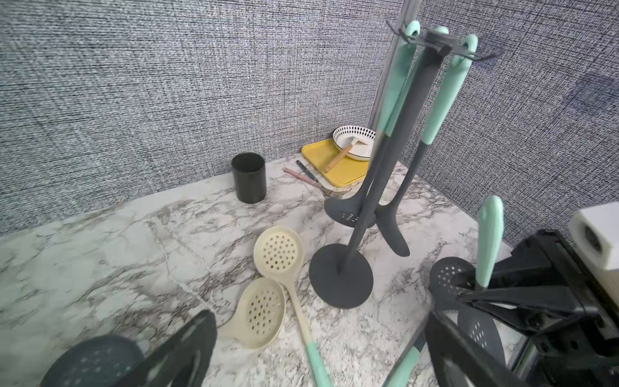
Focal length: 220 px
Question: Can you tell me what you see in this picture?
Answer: I see a marble-patterned surface with a dark stand holding teal-handled kitchen utensils, more utensils lying around it, a black cup, and a yellow tray near a white bowl, with another robotic gripper on the right.

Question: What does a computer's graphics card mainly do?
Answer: It processes and renders the images shown on the screen.

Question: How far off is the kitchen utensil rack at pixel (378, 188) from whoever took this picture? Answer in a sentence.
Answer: The distance between the camera and the kitchen utensil rack at pixel (378, 188) comes out to 11.9 in.

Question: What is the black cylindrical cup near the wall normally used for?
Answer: Holding drinks or small items

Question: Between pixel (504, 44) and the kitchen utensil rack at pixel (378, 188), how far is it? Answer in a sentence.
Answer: The 3D distance between the kitchen utensil rack at pixel (378, 188) and pixel (504, 44) comes to 21.6 in.

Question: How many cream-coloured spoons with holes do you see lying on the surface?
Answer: There are two cream-coloured spoons with holes.

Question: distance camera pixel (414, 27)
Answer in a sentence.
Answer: Seen from the camera, pixel (414, 27) lies at a depth of 8.0 in.

